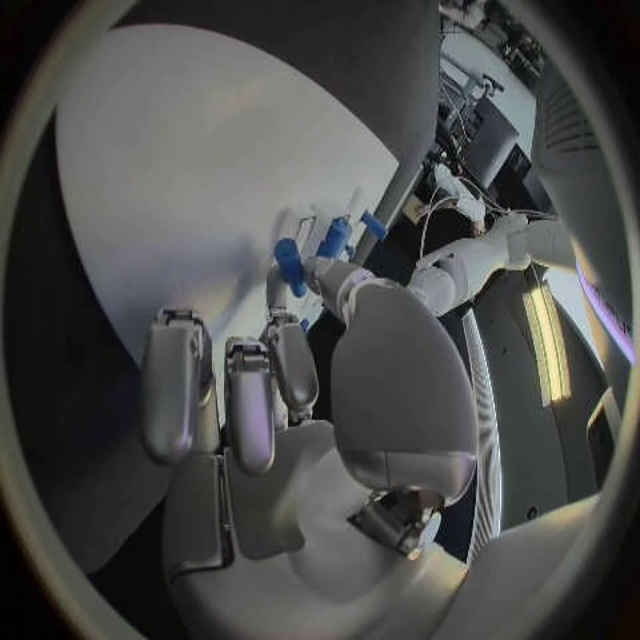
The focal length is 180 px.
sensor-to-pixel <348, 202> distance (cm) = 17.9
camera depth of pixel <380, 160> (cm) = 18.1
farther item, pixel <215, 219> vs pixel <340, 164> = pixel <340, 164>
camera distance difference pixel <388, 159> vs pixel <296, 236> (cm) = 8.1
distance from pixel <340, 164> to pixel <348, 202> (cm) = 5.7
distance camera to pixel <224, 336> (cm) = 13.6
